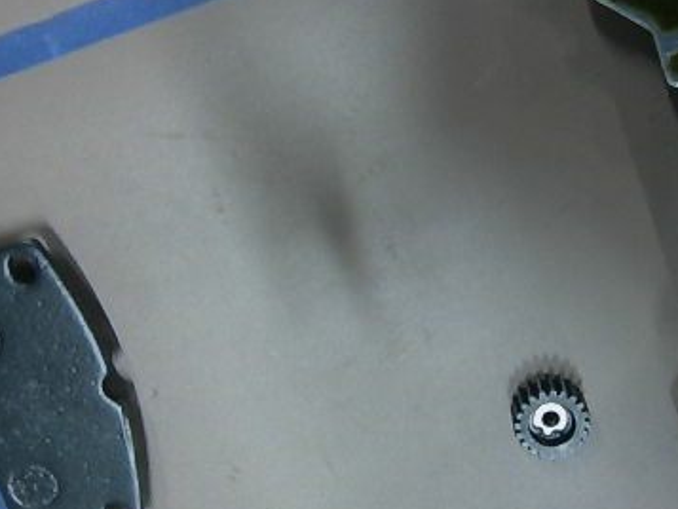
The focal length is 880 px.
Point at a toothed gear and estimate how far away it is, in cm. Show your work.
Location: (551, 422)
Edge pixels: (535, 372), (563, 457)
Size in the image = sqrt((563 - 535)**2 + (457 - 372)**2) = 89 px
Real size ~ 2.7 cm
Distance from the camera = focal length * real size / size in the image = 880 * 2.7 / 89 = 26.7 cm
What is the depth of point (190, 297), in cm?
24.4
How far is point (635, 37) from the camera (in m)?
0.23
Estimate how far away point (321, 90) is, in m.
0.23
